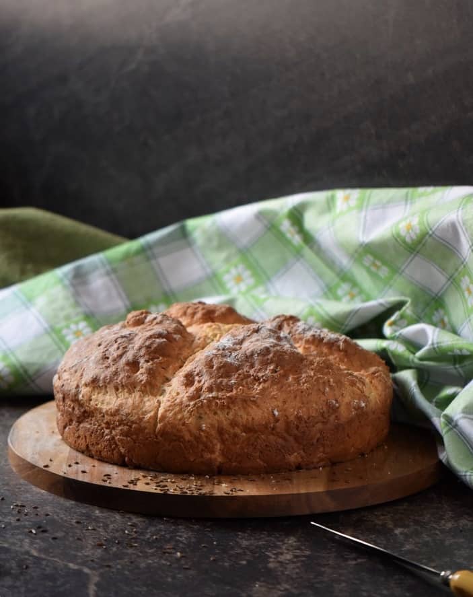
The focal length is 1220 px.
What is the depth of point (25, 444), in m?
0.84
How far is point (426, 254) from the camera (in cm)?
93.9
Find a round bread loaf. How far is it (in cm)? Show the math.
Position in the image: (221, 394)
Edges: (54, 389), (390, 397)
Span in the image = √((390 - 54)² + (397 - 389)²) = 336 px
Real span ≈ 22.2 cm
Distance from the camera = focal length × real span / span in the image = 1220 × 22.2 / 336 = 80.6 cm
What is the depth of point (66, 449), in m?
0.83
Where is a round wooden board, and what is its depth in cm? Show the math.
Position in the image: (220, 492)
Edges: (11, 465), (432, 482)
Span in the image = √((432 - 11)² + (482 - 465)²) = 421 px
Real span ≈ 26.8 cm
Distance from the camera = focal length × real span / span in the image = 1220 × 26.8 / 421 = 77.7 cm
